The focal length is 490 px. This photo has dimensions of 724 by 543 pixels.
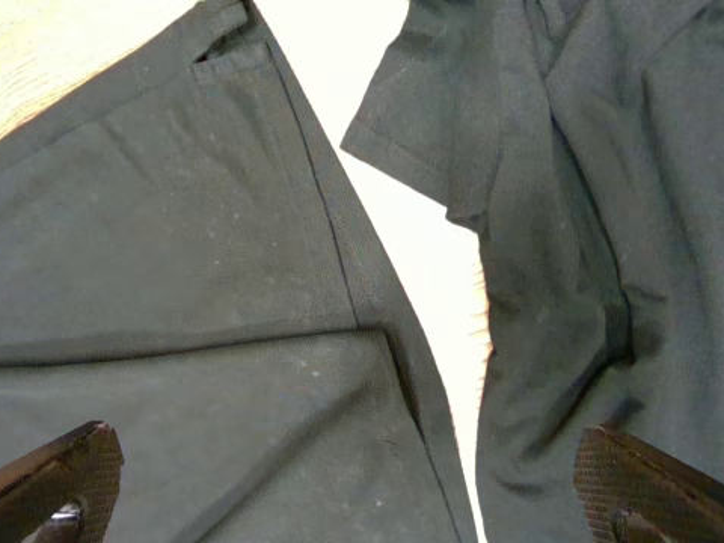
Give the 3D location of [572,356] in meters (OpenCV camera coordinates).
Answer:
(0.106, 0.043, 0.250)

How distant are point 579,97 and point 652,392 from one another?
14.5 centimetres

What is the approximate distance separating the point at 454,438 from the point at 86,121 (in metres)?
0.288

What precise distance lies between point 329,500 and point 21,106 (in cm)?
31.2

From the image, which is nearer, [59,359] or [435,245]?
[435,245]

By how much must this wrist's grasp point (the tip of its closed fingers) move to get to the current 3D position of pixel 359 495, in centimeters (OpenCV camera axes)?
(0.2, 10.0, 19.9)

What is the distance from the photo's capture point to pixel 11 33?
11.48 inches

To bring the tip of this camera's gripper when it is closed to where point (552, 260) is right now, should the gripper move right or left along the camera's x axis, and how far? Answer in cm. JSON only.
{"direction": "right", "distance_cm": 9.4}

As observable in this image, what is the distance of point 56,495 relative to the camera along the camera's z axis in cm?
7.4

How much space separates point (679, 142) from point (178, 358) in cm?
29.5

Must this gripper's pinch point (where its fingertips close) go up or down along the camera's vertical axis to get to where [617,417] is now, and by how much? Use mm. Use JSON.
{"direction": "down", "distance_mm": 38}

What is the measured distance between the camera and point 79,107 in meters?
0.290

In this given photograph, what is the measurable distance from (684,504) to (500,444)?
21.2 cm

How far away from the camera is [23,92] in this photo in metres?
0.297

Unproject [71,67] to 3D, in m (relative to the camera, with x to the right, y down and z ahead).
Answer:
(-0.175, -0.124, 0.287)

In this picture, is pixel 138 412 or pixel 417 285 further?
pixel 138 412

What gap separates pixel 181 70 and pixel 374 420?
229 millimetres

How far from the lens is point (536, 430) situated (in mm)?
261

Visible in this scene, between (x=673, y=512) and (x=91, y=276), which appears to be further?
(x=91, y=276)

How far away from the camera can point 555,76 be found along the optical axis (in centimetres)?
22.4

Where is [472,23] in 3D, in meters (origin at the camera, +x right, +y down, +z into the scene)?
(0.052, -0.117, 0.231)

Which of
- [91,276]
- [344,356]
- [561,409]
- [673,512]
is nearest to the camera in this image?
[673,512]

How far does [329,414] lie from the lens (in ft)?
0.951

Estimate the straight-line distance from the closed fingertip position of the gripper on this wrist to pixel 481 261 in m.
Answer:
0.180

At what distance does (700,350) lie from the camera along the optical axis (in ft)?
0.791

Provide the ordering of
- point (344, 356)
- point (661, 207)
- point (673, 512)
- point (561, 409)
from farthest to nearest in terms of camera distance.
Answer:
1. point (344, 356)
2. point (561, 409)
3. point (661, 207)
4. point (673, 512)

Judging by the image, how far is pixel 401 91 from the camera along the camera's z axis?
246 mm
